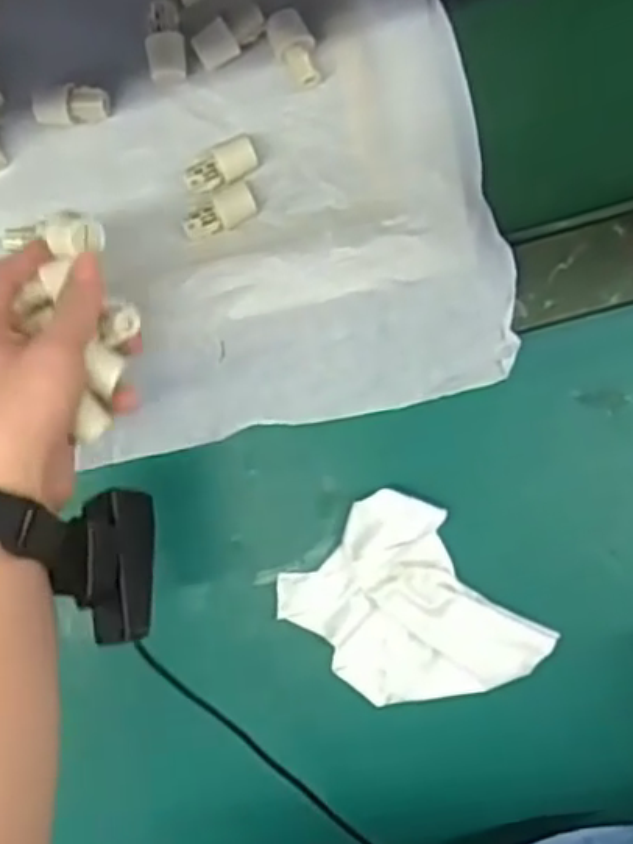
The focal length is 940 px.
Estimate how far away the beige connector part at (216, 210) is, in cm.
55.0
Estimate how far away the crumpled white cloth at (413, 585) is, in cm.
53.3
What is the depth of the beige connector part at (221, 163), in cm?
55.1
